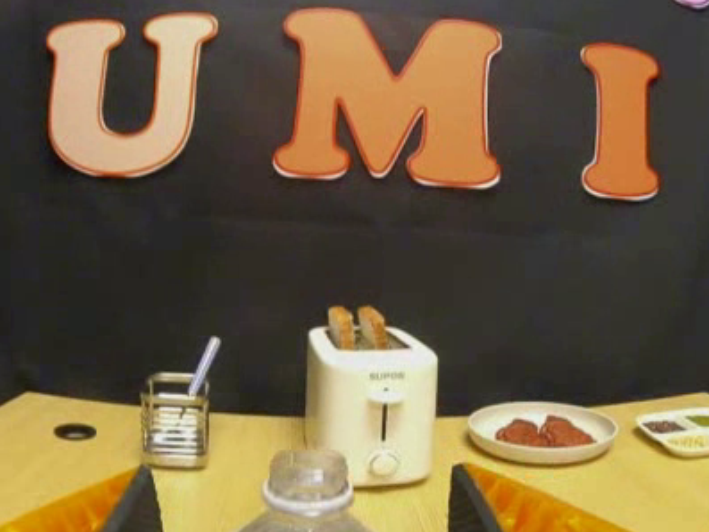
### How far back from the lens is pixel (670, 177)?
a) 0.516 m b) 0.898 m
b

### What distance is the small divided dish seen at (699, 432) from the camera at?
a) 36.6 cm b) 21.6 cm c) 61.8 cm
c

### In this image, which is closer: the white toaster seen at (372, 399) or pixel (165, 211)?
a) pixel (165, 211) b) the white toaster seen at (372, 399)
b

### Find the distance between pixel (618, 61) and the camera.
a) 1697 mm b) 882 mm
b

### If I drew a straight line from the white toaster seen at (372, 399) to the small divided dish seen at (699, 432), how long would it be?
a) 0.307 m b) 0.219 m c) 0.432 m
c

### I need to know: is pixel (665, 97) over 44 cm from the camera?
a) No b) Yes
b

